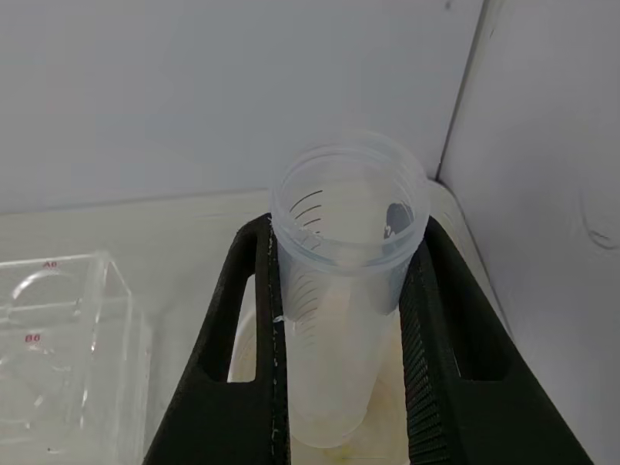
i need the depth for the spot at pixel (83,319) 0.234 m
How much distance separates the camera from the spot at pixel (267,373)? 0.087 m
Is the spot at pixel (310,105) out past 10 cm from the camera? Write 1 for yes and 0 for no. 1
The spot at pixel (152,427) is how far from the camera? 0.247 m
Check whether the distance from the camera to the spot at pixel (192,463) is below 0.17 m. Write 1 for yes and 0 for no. 1
